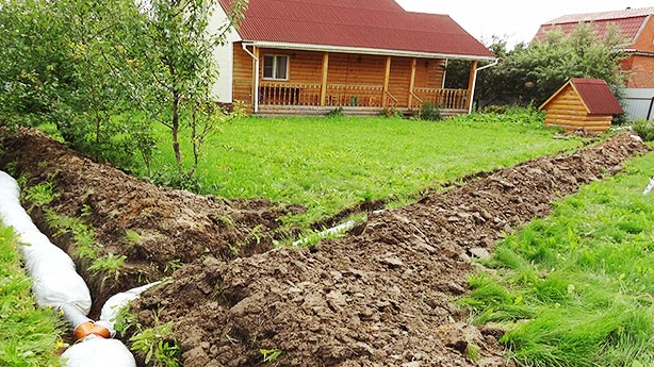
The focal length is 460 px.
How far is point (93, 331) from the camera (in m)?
2.82
